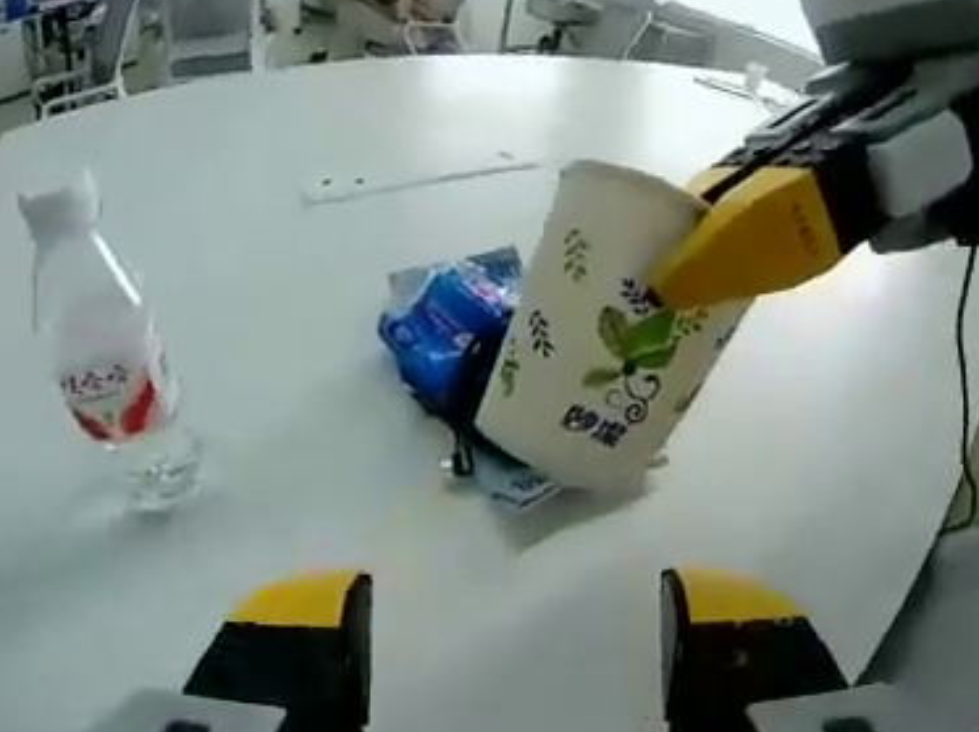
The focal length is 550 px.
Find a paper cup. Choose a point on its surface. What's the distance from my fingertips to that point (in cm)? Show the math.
Where the fingertips would meet: at (507, 546), depth ≈ 12.4 cm
Paper cup: at (597, 376), depth ≈ 13.8 cm
Ahead = object depth - fingertip depth = 13.8 - 12.4 = 1.4 cm
Right of the fingertips ≈ 2.2 cm
Down from the fingertips ≈ -4.0 cm
Straight-line distance = sqrt(ahead^2 + right^2 + down^2) = sqrt(1.4^2 + 2.2^2 + (-4.0)^2) = 4.8 cm
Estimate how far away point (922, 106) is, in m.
0.110
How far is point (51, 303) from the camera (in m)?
0.150
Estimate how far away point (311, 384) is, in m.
0.326
